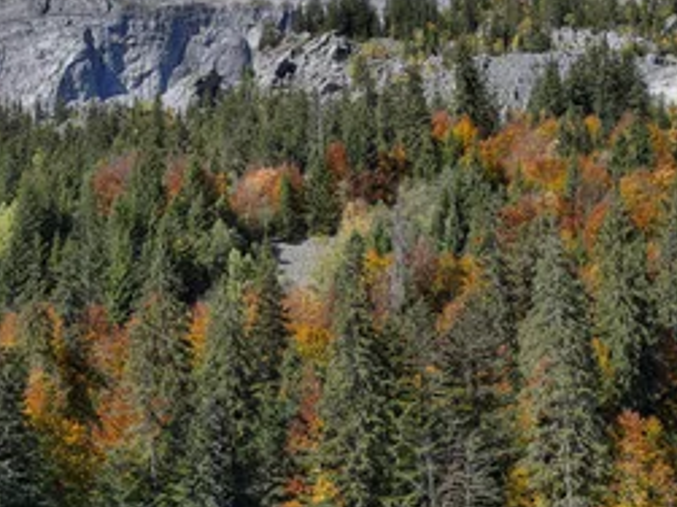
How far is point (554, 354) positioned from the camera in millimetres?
61544

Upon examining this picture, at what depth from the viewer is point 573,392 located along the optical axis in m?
60.6

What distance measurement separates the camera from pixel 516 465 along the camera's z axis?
64.6 meters

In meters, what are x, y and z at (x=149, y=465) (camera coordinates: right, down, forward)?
(-9.93, 11.16, 66.02)

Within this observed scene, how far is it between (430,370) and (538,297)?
734 centimetres

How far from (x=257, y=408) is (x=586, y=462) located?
20.9 metres

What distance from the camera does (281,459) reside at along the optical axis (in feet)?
225

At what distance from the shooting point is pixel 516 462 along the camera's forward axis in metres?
65.5

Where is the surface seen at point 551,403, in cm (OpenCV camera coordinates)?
(1043, 734, 6158)

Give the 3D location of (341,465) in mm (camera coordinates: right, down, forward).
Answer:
(141, 10735, 63538)

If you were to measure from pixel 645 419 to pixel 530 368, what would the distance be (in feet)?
24.6

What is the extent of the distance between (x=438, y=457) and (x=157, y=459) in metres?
15.0

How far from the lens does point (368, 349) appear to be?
66608mm

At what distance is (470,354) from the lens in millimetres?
68361

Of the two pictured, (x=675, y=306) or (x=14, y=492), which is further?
(x=675, y=306)

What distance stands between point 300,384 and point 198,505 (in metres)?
15.0

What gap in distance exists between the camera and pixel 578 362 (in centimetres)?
6110

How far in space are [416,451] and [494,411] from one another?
713 cm

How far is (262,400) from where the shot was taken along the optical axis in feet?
238
